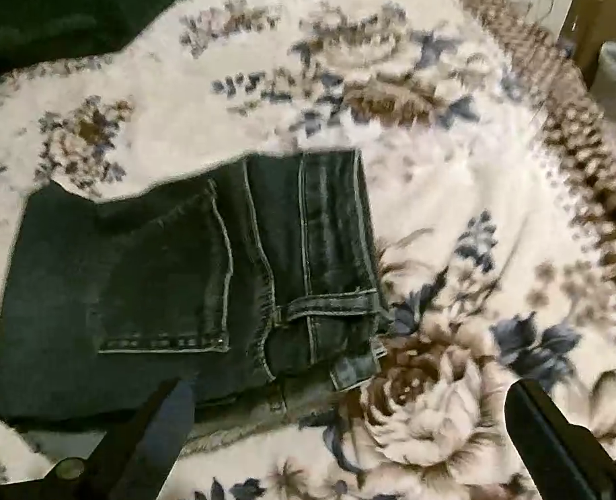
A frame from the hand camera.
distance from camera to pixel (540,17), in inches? It's 43.4 inches away.
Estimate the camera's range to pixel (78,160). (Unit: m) About 0.477 metres from the camera.
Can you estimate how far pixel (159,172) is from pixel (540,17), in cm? Just about 136.6 centimetres.
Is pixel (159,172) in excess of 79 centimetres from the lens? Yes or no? no
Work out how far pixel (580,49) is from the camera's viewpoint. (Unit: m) Pixel (580,49) sits about 1.228 metres away.
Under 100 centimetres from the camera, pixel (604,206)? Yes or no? yes
